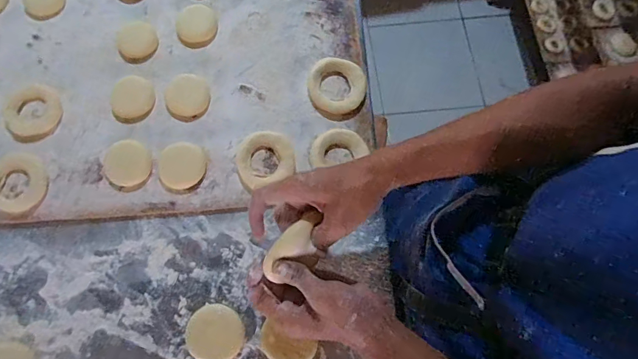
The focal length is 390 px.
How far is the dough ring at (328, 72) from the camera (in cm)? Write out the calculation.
Opposite edges: (337, 57), (337, 120)
Real size: about 8.4 cm
Size in pixels = 120 - 57 = 63 px
Distance from the camera = focal length * real size / size in pixels = 390 * 8.4 / 63 = 52.0 cm
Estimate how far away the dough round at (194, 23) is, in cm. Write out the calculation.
Opposite edges: (196, 4), (196, 48)
Real size: about 6.5 cm
Size in pixels = 48 - 4 = 44 px
Distance from the camera = focal length * real size / size in pixels = 390 * 6.5 / 44 = 57.6 cm
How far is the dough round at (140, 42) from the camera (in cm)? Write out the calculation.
Opposite edges: (137, 21), (137, 63)
Real size: about 6.1 cm
Size in pixels = 63 - 21 = 42 px
Distance from the camera = focal length * real size / size in pixels = 390 * 6.1 / 42 = 56.6 cm
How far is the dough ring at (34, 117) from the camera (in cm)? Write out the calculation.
Opposite edges: (4, 113), (63, 113)
Real size: about 8.0 cm
Size in pixels = 63 - 4 = 59 px
Distance from the camera = focal length * real size / size in pixels = 390 * 8.0 / 59 = 52.9 cm
